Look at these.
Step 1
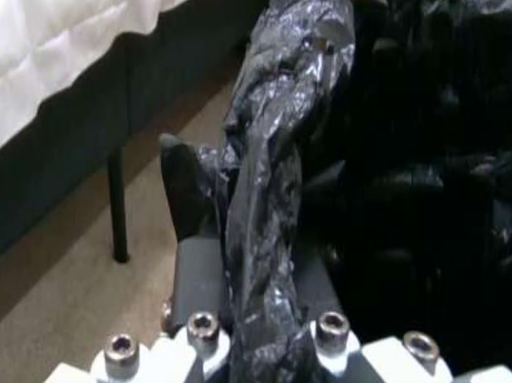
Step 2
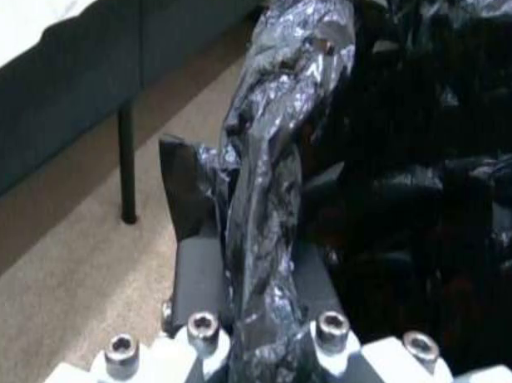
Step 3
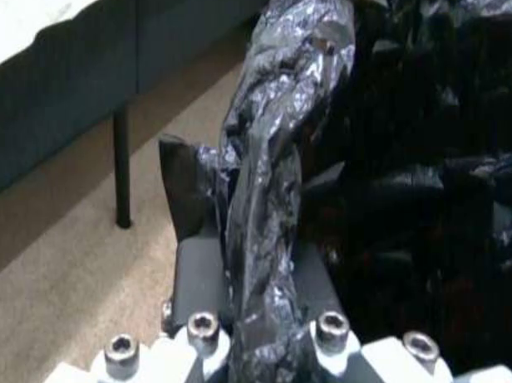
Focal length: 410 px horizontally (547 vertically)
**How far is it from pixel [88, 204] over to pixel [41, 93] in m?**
approximately 0.311m

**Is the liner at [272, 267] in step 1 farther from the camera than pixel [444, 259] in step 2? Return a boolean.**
false

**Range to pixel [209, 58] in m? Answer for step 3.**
approximately 1.231m

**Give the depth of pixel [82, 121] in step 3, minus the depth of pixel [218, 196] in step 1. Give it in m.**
0.350m

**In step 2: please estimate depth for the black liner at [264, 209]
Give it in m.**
approximately 0.105m

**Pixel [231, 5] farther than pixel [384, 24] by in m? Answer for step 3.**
approximately 0.642m

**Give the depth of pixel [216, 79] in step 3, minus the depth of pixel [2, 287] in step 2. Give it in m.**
0.618m

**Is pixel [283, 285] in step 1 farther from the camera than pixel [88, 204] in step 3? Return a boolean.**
false

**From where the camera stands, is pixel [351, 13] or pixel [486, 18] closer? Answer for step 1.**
pixel [351, 13]

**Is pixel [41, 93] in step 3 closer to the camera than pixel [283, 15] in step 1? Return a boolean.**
false

